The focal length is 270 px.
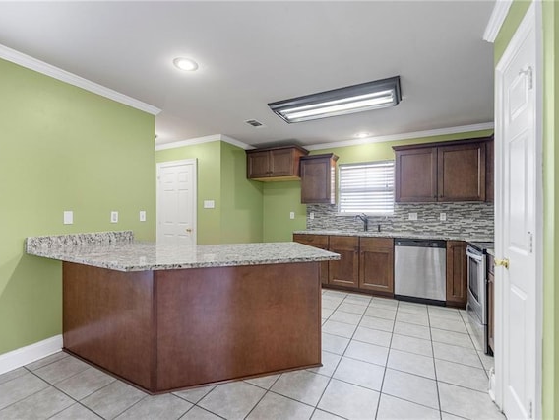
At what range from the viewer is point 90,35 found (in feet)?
6.07

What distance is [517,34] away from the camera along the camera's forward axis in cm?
136

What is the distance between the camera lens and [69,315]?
7.46 feet

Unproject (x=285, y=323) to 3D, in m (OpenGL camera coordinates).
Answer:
(0.05, -0.84, -2.00)

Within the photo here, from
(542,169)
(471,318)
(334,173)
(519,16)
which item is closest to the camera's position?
(542,169)

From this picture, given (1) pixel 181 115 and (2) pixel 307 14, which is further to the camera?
(1) pixel 181 115

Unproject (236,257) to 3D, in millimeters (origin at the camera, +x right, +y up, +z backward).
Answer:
(-284, -315, -1784)

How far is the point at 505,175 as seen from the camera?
5.19 feet

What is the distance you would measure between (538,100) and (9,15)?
287 centimetres

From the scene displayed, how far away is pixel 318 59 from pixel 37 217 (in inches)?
103

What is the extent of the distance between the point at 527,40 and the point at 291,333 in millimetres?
2124

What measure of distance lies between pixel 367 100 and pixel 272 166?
2.21m

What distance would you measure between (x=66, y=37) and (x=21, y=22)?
0.76 feet

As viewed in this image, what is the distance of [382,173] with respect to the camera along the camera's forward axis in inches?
171

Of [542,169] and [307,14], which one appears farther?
[307,14]

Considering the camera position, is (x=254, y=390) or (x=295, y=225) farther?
(x=295, y=225)

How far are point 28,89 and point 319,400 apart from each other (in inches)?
124

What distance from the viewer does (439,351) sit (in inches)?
91.8

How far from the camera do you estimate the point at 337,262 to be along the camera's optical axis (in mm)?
4068

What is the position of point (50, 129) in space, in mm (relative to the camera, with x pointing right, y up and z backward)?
(-1943, 680, -2264)

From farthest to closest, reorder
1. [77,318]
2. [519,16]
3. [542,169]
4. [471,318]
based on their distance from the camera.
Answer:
[471,318] → [77,318] → [519,16] → [542,169]

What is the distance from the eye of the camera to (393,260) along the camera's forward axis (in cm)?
371

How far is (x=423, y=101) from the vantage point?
9.76ft
